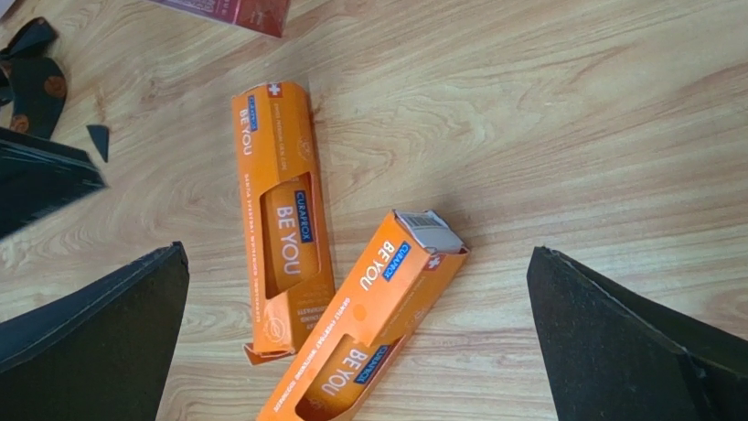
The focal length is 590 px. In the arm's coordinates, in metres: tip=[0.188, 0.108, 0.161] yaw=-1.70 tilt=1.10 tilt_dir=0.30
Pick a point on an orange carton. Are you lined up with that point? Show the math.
Orange carton: at (414, 256)
Spot straight below the gripper: (573, 245)
Offset right in the image: about -0.062 m
Offset up in the image: about -0.005 m
Image right, in the arm's axes = (cos(yaw), sin(yaw)) = (cos(-1.70), sin(-1.70)) = (-0.129, -0.992)
Image up, in the arm's axes = (-sin(yaw), cos(yaw)) = (0.992, -0.129)
Move = offset right * image right + offset up * image up = -0.062 * (-0.129, -0.992) + (-0.005) * (0.992, -0.129) = (0.003, 0.062) m
Goal = tip + move = (0.188, 0.108) + (0.003, 0.062) = (0.191, 0.170) m
Distance to move = sqrt(0.003^2 + 0.062^2) = 0.062 m
Lined up (within 0.02 m)? 0.062 >= 0.02, so no
